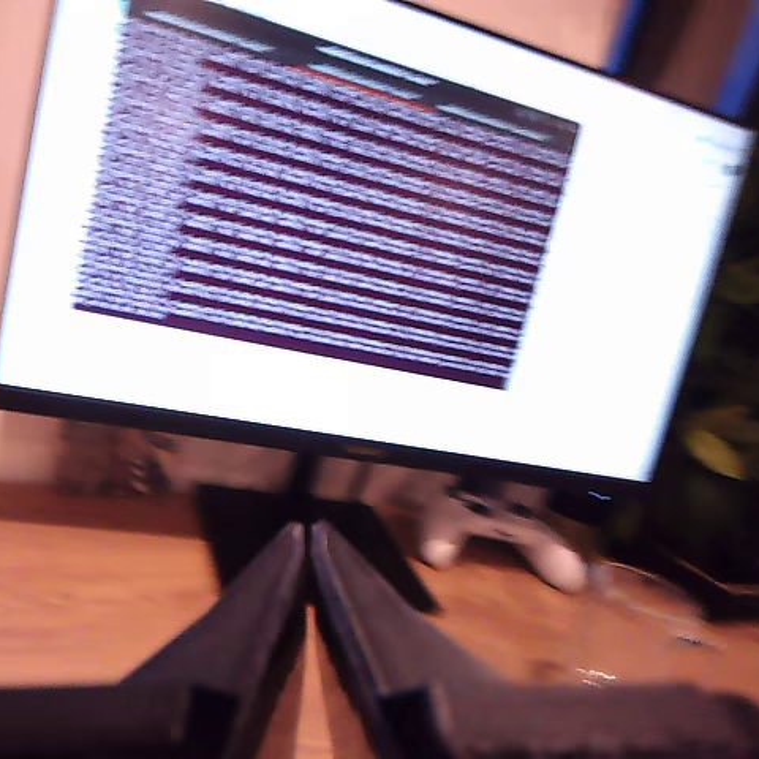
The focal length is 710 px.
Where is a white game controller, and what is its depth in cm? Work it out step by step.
Pixel: (459, 514)
Edge pixels: (423, 522), (571, 549)
Size in the image = sqrt((571 - 423)**2 + (549 - 522)**2) = 150 px
Actual size ~ 14.3 cm
Depth = focal length * actual size / size in the image = 710 * 14.3 / 150 = 67.7 cm
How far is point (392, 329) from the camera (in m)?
0.54
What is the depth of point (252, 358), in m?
0.51
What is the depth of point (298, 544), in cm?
12.0
